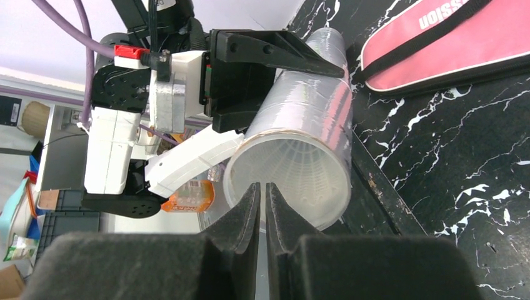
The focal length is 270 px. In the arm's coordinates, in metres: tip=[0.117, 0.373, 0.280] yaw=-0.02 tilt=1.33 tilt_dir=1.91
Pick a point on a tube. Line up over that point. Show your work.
Tube: pixel (293, 153)
Where the gripper would land: (463, 209)
Offset right in the image ≈ -0.009 m
Offset up in the image ≈ 0.027 m
Image right, in the arm's axes = (cos(yaw), sin(yaw)) = (cos(-0.02), sin(-0.02)) = (1.000, -0.020)
Image up, in the arm's axes = (-sin(yaw), cos(yaw)) = (0.020, 1.000)
Move = offset right × image right + offset up × image up = -0.009 × (1.000, -0.020) + 0.027 × (0.020, 1.000) = (-0.008, 0.027) m
New position = tip + move = (0.117, 0.373) + (-0.008, 0.027) = (0.109, 0.400) m
Distance to move = √((-0.008)² + 0.027²) = 0.028 m
Lined up before moving (within 0.02 m)? 0.028 ≥ 0.02, so no
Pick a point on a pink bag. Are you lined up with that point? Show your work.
Pink bag: pixel (453, 43)
Where the gripper would land: (463, 209)
Offset right in the image ≈ 0.031 m (measured in the arm's xy plane; from this camera angle, the point appears left of the landing spot)
Offset up in the image ≈ 0.186 m
Image right, in the arm's axes = (cos(yaw), sin(yaw)) = (cos(-0.02), sin(-0.02)) = (1.000, -0.020)
Image up, in the arm's axes = (-sin(yaw), cos(yaw)) = (0.020, 1.000)
Move = offset right × image right + offset up × image up = 0.031 × (1.000, -0.020) + 0.186 × (0.020, 1.000) = (0.035, 0.185) m
New position = tip + move = (0.117, 0.373) + (0.035, 0.185) = (0.152, 0.558) m
Distance to move = √(0.035² + 0.185²) = 0.188 m
Lined up (within 0.02 m)? 0.188 ≥ 0.02, so no
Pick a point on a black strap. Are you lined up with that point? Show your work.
Black strap: pixel (398, 54)
Where the gripper would land: (463, 209)
Offset right in the image ≈ -0.029 m
Offset up in the image ≈ 0.202 m
Image right, in the arm's axes = (cos(yaw), sin(yaw)) = (cos(-0.02), sin(-0.02)) = (1.000, -0.020)
Image up, in the arm's axes = (-sin(yaw), cos(yaw)) = (0.020, 1.000)
Move = offset right × image right + offset up × image up = -0.029 × (1.000, -0.020) + 0.202 × (0.020, 1.000) = (-0.025, 0.203) m
New position = tip + move = (0.117, 0.373) + (-0.025, 0.203) = (0.092, 0.576) m
Distance to move = √((-0.025)² + 0.203²) = 0.205 m
Lined up (within 0.02 m)? 0.205 ≥ 0.02, so no
